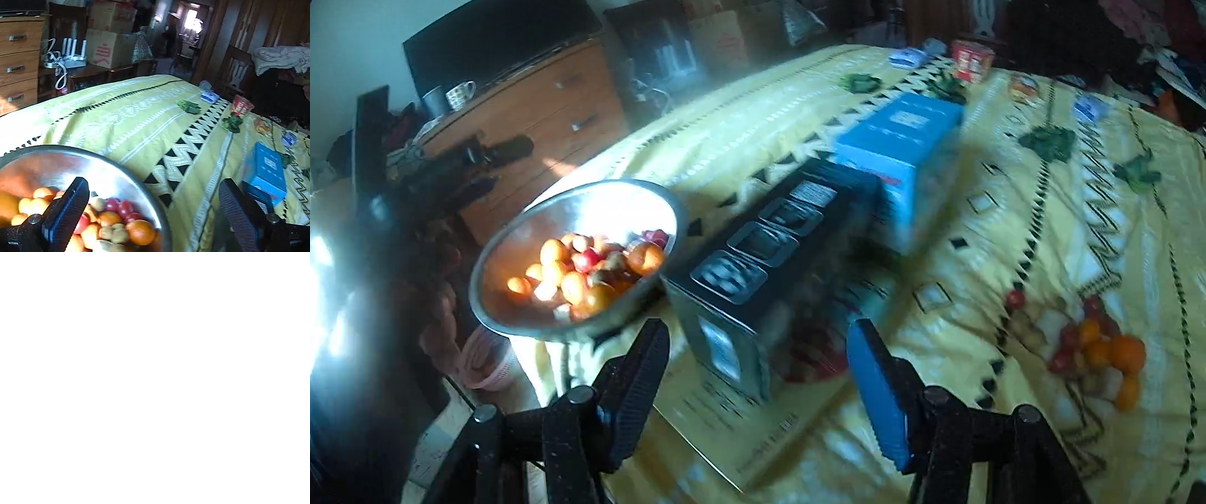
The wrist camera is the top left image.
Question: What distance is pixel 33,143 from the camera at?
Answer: ~14.6 inches

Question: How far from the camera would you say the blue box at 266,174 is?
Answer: ~12.1 inches

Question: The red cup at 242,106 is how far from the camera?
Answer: ~38.5 inches

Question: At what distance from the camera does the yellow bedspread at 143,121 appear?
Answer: ~24.9 inches

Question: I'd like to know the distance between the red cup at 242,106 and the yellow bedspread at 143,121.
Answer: ~25.1 inches

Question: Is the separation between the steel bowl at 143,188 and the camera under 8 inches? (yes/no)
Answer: No

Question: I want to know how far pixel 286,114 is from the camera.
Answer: ~52.0 inches

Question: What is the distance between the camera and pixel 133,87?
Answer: ~34.5 inches

